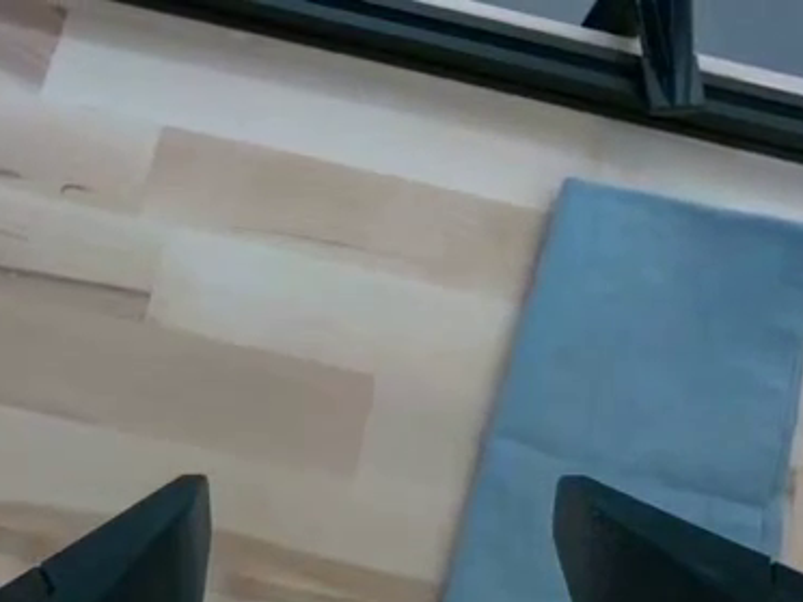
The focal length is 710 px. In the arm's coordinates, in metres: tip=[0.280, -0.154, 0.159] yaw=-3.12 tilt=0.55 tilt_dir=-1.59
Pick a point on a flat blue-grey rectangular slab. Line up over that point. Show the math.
Flat blue-grey rectangular slab: pixel (631, 432)
Where the gripper would land: (354, 518)
Gap right in the image ≈ 0.111 m
Gap up in the image ≈ 0.034 m
Image right, in the arm's axes = (cos(yaw), sin(yaw)) = (cos(-3.12), sin(-3.12)) = (-1.000, -0.022)
Image up, in the arm's axes = (-sin(yaw), cos(yaw)) = (0.022, -1.000)
Move = gap right × image right + gap up × image up = 0.111 × (-1.000, -0.022) + 0.034 × (0.022, -1.000) = (-0.110, -0.036) m
Target = tip + move = (0.280, -0.154) + (-0.110, -0.036) = (0.170, -0.190) m
Distance to move = √((-0.110)² + (-0.036)²) = 0.116 m
Lined up before moving (within 0.02 m)? 0.116 ≥ 0.02, so no
